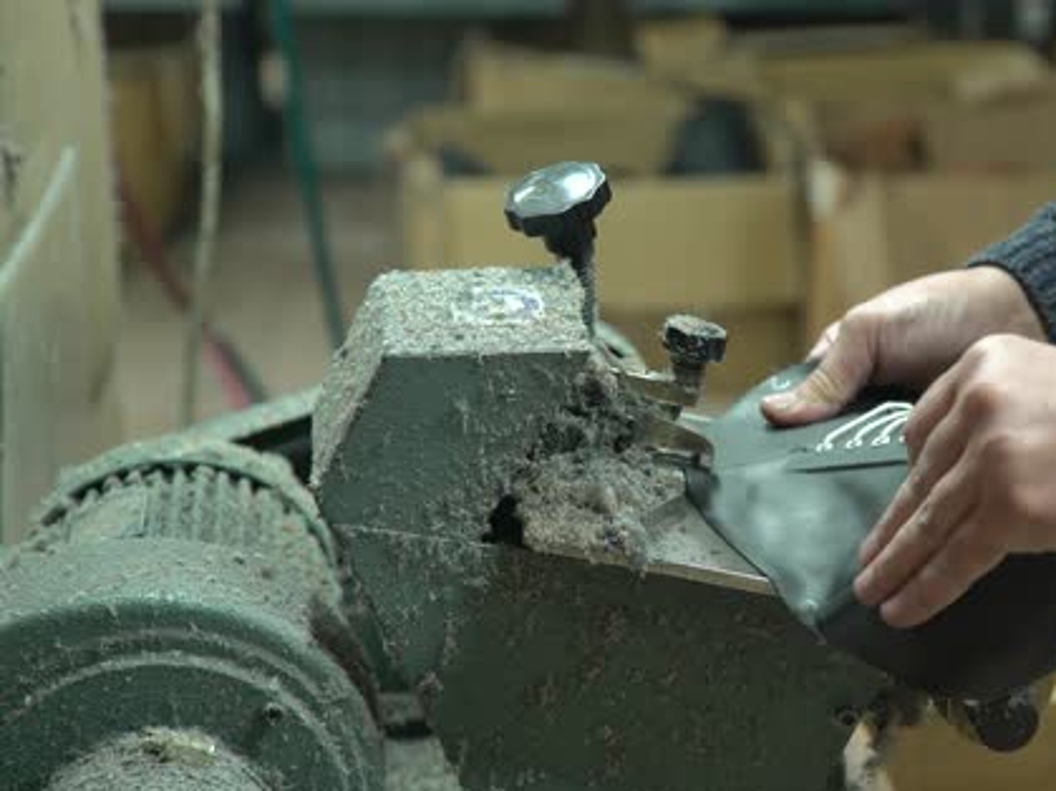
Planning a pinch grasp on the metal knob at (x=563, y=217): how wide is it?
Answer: 4.3 centimeters
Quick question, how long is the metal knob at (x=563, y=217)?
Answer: 7.6 centimeters
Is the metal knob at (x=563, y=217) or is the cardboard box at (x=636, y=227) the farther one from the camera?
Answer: the cardboard box
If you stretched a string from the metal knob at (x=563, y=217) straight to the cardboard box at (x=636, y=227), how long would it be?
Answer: 188.3 centimeters
